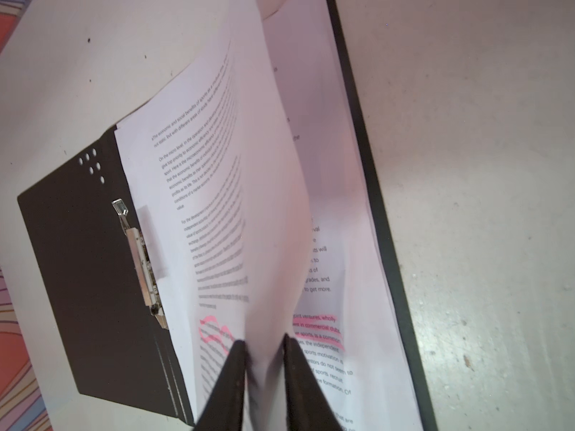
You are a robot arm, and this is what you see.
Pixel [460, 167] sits 139mm from the camera.
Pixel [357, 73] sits 148mm from the camera.
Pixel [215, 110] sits 184mm from the camera.
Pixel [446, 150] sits 140mm from the camera.
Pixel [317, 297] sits 179mm from the camera.
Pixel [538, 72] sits 123mm from the camera.
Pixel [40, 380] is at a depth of 416mm.
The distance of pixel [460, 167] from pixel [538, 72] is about 47mm.
